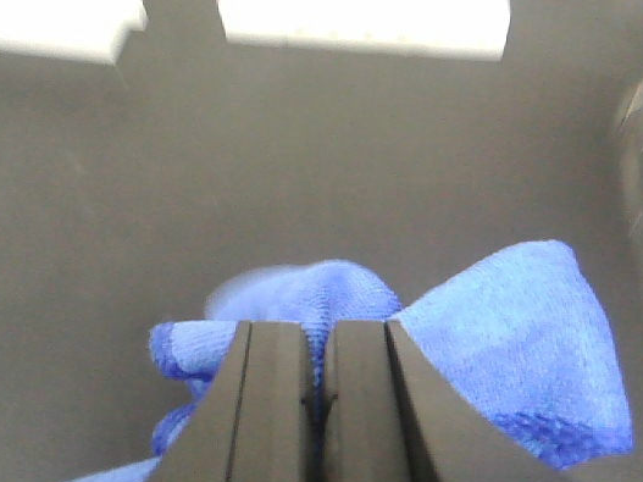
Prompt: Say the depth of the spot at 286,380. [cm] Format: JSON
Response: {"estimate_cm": 9.7}

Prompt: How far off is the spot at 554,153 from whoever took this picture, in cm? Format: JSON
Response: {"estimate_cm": 42.1}

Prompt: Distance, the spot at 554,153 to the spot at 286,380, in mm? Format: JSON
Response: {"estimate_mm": 375}

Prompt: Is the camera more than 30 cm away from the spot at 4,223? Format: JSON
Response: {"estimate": true}

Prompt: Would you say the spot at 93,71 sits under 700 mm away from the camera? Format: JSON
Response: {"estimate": true}

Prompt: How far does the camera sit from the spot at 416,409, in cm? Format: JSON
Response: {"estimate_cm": 8.6}

